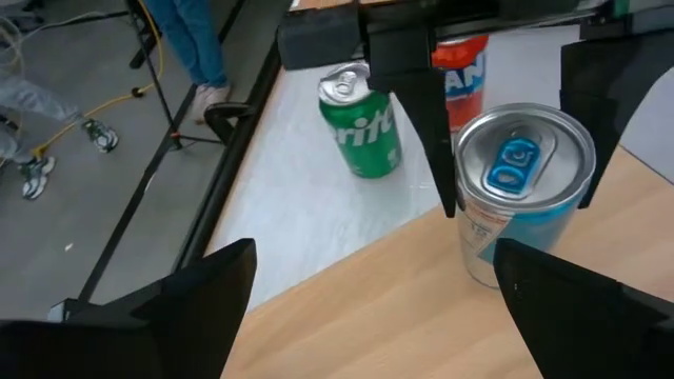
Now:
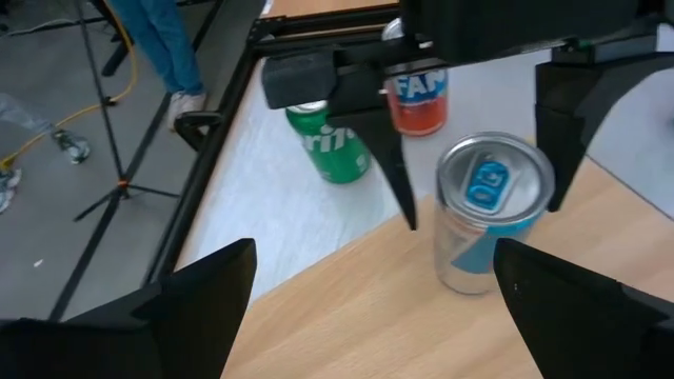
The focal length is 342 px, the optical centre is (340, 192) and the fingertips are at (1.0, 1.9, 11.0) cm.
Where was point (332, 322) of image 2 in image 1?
[361, 318]
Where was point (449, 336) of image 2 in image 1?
[482, 335]
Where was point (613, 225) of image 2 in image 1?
[661, 231]
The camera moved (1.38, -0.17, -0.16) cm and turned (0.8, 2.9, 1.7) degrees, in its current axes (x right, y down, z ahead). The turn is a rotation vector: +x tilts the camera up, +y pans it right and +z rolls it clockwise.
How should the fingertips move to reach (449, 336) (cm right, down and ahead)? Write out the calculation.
Match in image 1: (482, 335)
Lens distortion: small, but the point shifts too little to triangulate reliably
Estimated depth ≈ 25.2 cm
Right of the camera = (x - centre x) · depth / focal length = (449 - 340) · 25.2 / 342 = 8.0 cm
Down from the camera = (y - centre y) · depth / focal length = (336 - 192) · 25.2 / 342 = 10.6 cm
From the fingertips = (right, down, depth) - fingertips = (8.0, 10.6, 25.2) - (1.0, 1.9, 11.0) = (7.0, 8.7, 14.2) cm
Between the fingers? no
